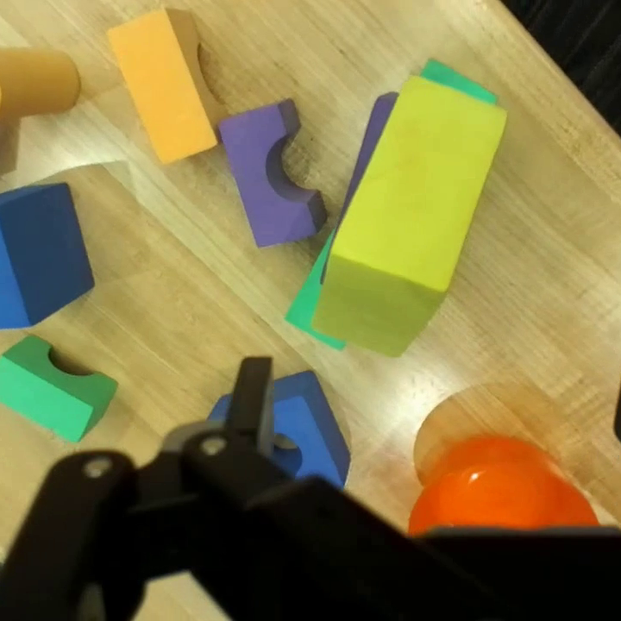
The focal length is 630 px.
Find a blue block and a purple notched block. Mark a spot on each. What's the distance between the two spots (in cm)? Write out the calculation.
Blue block: pixel (13, 231), depth ≈ 36.5 cm
Purple notched block: pixel (285, 208), depth ≈ 36.1 cm
Gap in the image plane ≈ 15.7 cm
Depth gap = 36.5 − 36.1 = 0.4 cm
Total distance = √(gap in the image plane² + depth gap²) = √(15.7² + 0.4²) = 15.7 cm
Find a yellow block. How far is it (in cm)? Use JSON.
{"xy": [411, 210], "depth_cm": 19.6}
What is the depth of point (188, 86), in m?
0.345
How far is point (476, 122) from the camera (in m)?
0.210
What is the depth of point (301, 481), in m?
0.096
